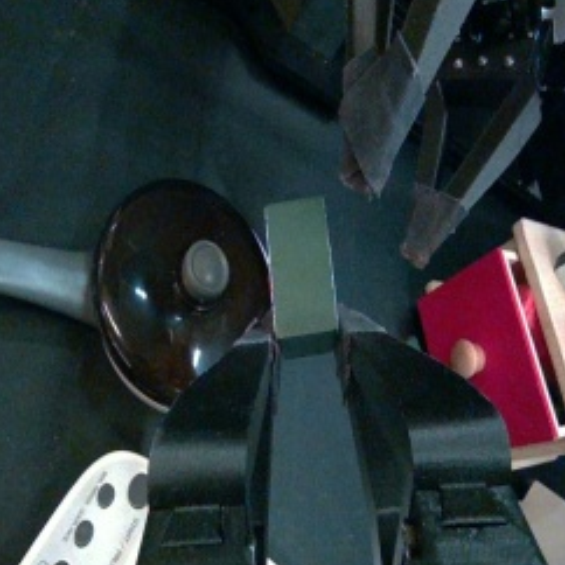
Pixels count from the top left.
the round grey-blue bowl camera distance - Not in the image
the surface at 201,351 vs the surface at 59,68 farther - The surface at 59,68
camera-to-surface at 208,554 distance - 0.07 m
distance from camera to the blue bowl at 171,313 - Blue bowl not visible
